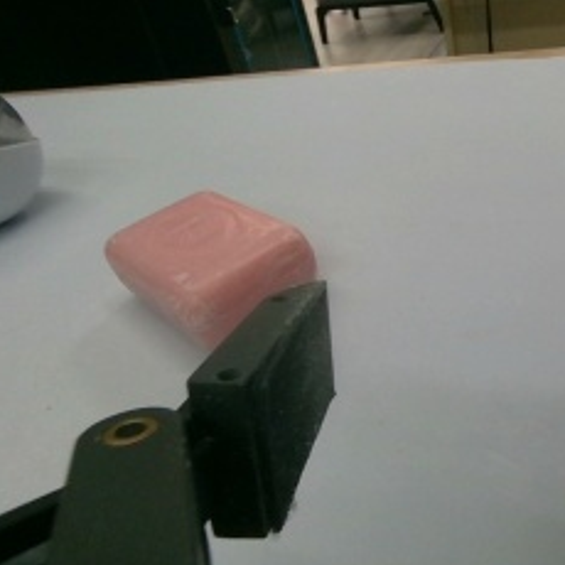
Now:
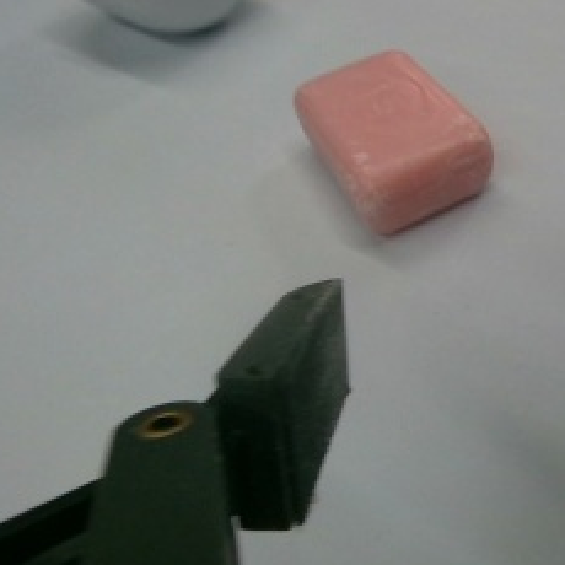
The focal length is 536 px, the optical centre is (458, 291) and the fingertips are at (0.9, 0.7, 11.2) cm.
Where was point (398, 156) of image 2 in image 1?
[219, 268]
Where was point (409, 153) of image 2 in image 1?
[229, 264]
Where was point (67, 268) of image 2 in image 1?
out of view
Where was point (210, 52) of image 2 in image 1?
[7, 243]
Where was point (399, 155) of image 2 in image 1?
[219, 268]
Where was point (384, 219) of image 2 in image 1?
[217, 331]
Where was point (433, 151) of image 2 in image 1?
[253, 256]
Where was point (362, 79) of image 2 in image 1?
[172, 218]
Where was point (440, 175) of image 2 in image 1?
[266, 277]
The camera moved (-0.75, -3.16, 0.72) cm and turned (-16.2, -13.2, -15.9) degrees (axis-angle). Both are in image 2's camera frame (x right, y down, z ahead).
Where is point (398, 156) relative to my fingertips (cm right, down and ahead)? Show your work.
Same point in image 1: (219, 268)
Lens distortion: small
Corrected for the turn = (219, 268) rotated by (16.2, 13.2, 15.9) degrees = (380, 69)
Parallax in y = 69 - 156 = -87 px
Pixels from centre = 69 - 291 = -222 px
Depth = (focal length * move down - pixels from centre * move ahead) / parallax = (536 * (-3.16) - (-222) * 0.72) / (-87) = (-1693.76 - (-159.84)) / (-87) = -1533.92 / (-87) = 17.6 cm
Right of the camera = (x - centre x) * depth / focal length = (398 - 458) * 17.6 / 536 = -2.0 cm
Down from the camera = (y - centre y) * depth / focal length = (156 - 291) * 17.6 / 536 = -4.4 cm
Offset = (right, down, depth) - fingertips = (-2.0, -4.4, 17.6) - (0.9, 0.7, 11.2) = (-2.9, -5.1, 6.4) cm
If I closed now, would that point be between the fingertips? no
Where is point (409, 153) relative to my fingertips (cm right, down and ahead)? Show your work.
Same point in image 1: (229, 264)
Lens distortion: small
Corrected for the turn = (229, 264) rotated by (16.2, 13.2, 15.9) degrees = (390, 67)
Parallax in y = 67 - 153 = -86 px
Pixels from centre = 67 - 291 = -224 px
Depth = (focal length * move down - pixels from centre * move ahead) / parallax = (536 * (-3.16) - (-224) * 0.72) / (-86) = (-1693.76 - (-161.28)) / (-86) = -1532.48 / (-86) = 17.8 cm
Right of the camera = (x - centre x) * depth / focal length = (409 - 458) * 17.8 / 536 = -1.6 cm
Down from the camera = (y - centre y) * depth / focal length = (153 - 291) * 17.8 / 536 = -4.6 cm
Offset = (right, down, depth) - fingertips = (-1.6, -4.6, 17.8) - (0.9, 0.7, 11.2) = (-2.5, -5.3, 6.6) cm
If I closed now, would that point be between the fingertips? no
